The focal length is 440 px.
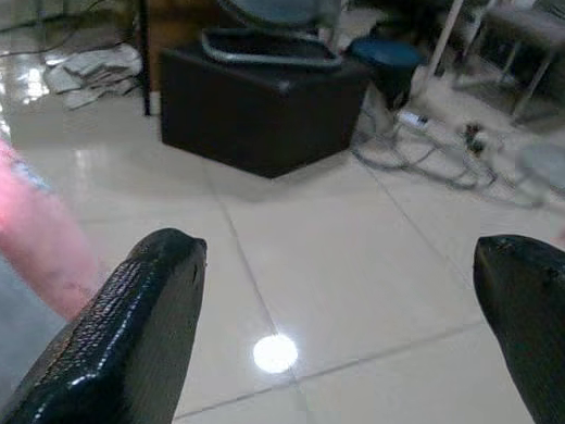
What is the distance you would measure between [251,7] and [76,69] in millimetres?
677

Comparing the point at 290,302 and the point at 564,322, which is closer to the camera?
the point at 564,322

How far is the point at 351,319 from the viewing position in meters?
0.970

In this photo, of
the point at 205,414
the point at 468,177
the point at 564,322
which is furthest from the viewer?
the point at 468,177

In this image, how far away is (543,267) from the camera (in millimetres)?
74

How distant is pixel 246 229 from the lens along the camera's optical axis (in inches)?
44.00

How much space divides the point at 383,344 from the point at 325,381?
15.9 centimetres

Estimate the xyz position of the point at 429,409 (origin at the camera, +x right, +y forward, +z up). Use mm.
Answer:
(291, 849, -390)

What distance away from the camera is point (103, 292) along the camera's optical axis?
73 mm

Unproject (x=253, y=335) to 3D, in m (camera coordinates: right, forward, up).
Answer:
(-0.059, 0.910, -0.255)

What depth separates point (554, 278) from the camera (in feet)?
0.233

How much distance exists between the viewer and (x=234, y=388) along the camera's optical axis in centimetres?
82.8

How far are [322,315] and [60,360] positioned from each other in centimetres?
93.8

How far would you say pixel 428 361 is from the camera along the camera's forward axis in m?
0.922

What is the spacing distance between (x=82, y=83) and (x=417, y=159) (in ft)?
3.723

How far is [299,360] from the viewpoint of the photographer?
885 mm

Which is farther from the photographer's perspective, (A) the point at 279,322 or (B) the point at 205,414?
(A) the point at 279,322
